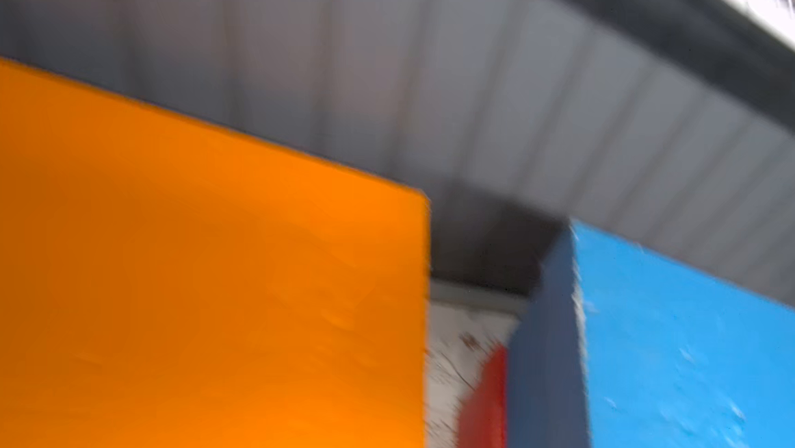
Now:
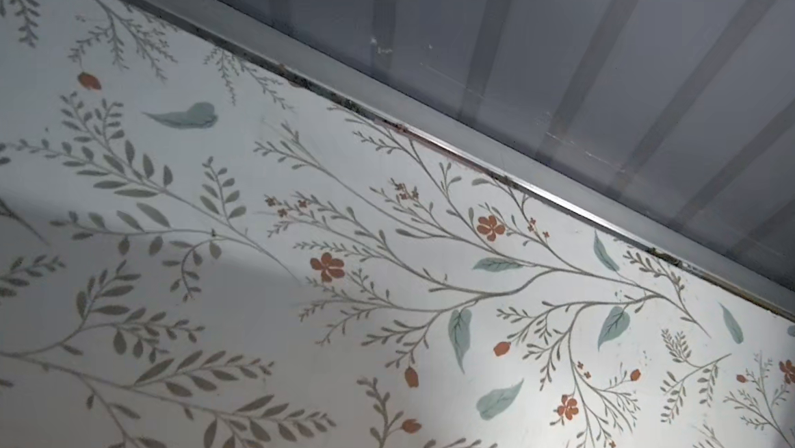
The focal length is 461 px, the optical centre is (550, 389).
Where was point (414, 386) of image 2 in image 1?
hidden
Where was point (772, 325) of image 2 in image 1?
[453, 314]
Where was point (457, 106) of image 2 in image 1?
hidden
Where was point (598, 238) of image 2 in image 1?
hidden
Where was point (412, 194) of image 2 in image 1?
hidden
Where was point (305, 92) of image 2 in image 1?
hidden
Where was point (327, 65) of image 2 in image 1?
hidden
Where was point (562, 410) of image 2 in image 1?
hidden
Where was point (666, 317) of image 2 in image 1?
hidden
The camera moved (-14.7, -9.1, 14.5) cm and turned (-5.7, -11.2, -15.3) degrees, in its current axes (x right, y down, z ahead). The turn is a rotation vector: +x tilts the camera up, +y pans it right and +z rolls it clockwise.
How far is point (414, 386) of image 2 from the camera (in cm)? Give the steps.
Same point in image 1: hidden, so can't triangulate
Depth by eye ≈ 23.4 cm
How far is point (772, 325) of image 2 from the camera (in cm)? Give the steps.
Same point in image 1: (453, 314)
Lens distortion: small
Without the rotation = (453, 314) rotated by (5.7, 11.2, 15.3) degrees = (572, 257)
Shift in x = 572 - 772 = -200 px
Pixels from centre = 572 - 550 = 22 px
Depth = (focal length × move right - pixels from centre × move ahead) / shift = (461 × (-14.7) - 22 × 14.5) / (-200) = (-6776.7 - 319) / (-200) = -7095.7 / (-200) = 35.5 cm
